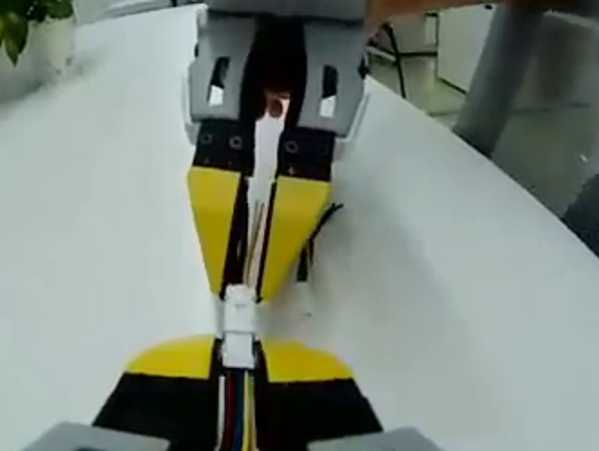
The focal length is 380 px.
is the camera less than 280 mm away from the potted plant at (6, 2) no
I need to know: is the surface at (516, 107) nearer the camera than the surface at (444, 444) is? no
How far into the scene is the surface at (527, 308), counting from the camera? 170 mm
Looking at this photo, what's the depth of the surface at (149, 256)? 211 mm
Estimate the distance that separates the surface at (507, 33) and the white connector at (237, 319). 319 mm
